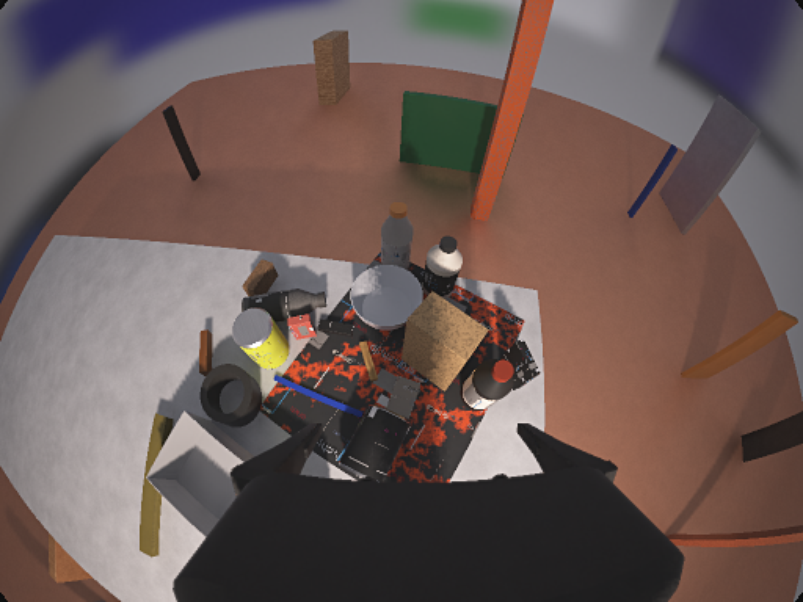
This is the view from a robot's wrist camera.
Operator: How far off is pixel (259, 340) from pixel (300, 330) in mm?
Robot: ~100 mm.
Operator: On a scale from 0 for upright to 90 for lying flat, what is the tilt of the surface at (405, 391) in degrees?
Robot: ~90 degrees.
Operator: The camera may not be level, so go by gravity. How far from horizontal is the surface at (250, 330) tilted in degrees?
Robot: ~0 degrees.
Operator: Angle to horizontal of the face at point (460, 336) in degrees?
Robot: ~0 degrees.
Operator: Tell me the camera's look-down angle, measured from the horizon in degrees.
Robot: ~59 degrees.
